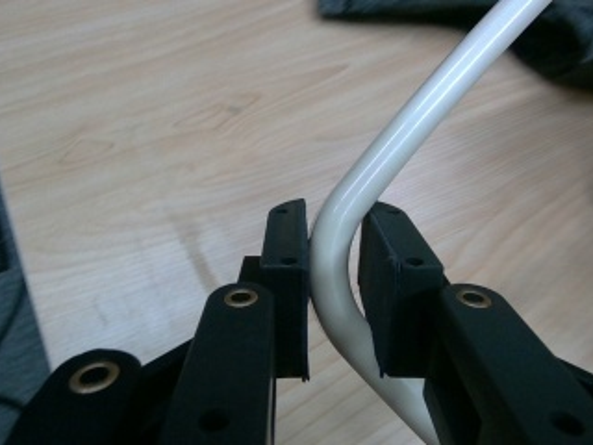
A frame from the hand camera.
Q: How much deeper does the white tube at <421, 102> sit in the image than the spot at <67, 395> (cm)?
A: 3.8 cm
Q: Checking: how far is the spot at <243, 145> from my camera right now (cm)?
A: 25.2 cm
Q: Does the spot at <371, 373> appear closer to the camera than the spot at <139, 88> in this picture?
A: yes
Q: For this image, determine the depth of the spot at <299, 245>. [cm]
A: 8.6 cm
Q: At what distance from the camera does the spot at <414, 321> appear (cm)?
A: 7.8 cm
